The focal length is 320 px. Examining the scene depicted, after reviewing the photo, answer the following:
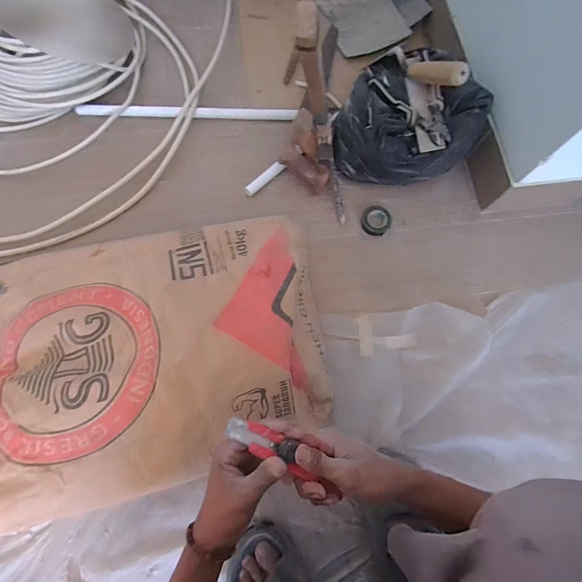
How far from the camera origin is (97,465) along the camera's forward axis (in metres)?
0.400

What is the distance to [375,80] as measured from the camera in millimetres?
579

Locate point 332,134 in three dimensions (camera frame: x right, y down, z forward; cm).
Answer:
(7.9, -30.1, 62.3)

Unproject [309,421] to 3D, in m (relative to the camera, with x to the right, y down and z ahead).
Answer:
(0.028, 0.197, 0.490)

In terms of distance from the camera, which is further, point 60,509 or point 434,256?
point 434,256

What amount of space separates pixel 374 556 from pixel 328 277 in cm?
44.8

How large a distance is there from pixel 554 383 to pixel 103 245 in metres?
0.803

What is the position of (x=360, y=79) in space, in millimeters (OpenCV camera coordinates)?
(131, -398, 611)

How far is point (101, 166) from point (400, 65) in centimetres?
61.5

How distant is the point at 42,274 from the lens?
48.8cm

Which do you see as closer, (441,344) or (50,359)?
(50,359)

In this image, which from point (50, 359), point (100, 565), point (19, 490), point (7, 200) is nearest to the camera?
point (19, 490)

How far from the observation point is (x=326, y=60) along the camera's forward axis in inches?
29.12

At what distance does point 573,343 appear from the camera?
596 mm

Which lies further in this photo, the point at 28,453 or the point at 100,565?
the point at 100,565

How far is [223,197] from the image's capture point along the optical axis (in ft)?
2.198

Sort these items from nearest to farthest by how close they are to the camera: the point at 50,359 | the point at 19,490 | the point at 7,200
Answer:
the point at 19,490 → the point at 50,359 → the point at 7,200

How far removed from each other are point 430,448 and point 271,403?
290 millimetres

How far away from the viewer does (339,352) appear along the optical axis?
57.5 cm

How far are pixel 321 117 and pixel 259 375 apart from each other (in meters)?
0.436

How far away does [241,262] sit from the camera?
1.627 feet

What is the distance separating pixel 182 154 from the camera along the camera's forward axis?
26.47 inches

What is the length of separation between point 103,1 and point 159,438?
98.0 cm
